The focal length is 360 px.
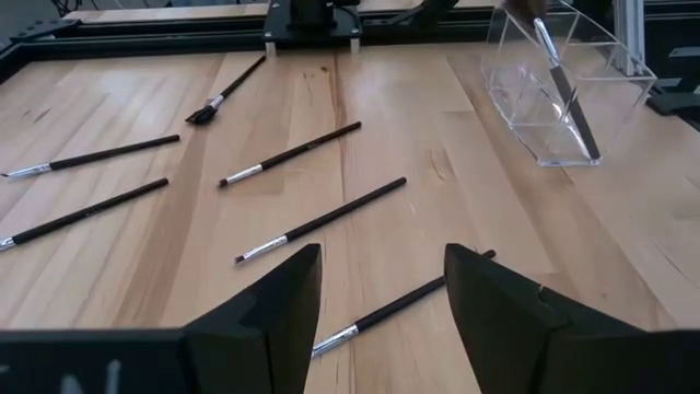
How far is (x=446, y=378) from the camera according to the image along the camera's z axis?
0.594 ft

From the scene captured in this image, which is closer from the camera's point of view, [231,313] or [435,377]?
[231,313]

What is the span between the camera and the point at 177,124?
1.121 ft

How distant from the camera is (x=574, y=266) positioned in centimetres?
22.6

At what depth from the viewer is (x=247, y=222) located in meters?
0.254

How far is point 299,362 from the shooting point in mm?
80

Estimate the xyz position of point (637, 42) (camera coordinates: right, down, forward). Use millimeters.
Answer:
(327, -182, 403)

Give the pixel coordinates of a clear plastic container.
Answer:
[547,99]

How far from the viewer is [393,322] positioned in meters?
0.202

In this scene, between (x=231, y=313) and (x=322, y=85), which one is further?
(x=322, y=85)

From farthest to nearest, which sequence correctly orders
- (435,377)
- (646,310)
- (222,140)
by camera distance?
(222,140), (646,310), (435,377)

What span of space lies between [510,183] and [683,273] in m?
0.119

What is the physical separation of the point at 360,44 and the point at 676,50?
17.29 inches

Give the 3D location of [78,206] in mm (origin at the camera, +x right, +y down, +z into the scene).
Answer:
(-210, 5, 267)

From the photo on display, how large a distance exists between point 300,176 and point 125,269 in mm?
137

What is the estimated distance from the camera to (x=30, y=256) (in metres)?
0.235

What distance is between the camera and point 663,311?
205 millimetres

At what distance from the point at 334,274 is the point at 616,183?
0.776 feet
